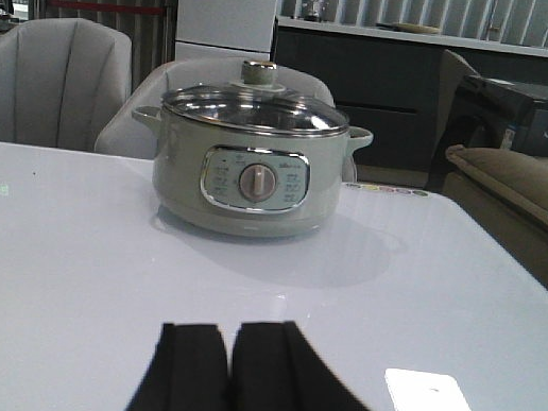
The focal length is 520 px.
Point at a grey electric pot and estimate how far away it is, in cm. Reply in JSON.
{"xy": [250, 158], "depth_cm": 56.4}
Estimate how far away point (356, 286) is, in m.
0.560
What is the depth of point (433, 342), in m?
0.480
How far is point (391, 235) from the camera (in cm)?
70.4
